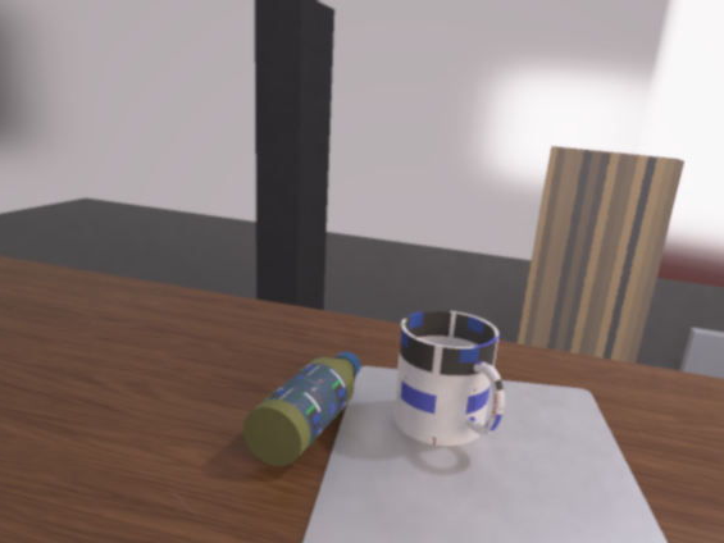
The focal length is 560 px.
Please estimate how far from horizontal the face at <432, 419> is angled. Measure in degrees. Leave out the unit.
89
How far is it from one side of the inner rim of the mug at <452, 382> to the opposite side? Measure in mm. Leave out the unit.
88
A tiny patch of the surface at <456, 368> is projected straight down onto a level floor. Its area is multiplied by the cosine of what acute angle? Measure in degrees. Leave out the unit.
90
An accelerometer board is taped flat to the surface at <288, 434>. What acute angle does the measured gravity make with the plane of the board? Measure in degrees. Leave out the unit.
0
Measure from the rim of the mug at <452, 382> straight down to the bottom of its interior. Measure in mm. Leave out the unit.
97
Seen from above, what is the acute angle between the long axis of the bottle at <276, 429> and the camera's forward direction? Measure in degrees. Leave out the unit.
22
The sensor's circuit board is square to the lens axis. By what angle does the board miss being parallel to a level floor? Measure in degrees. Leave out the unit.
73
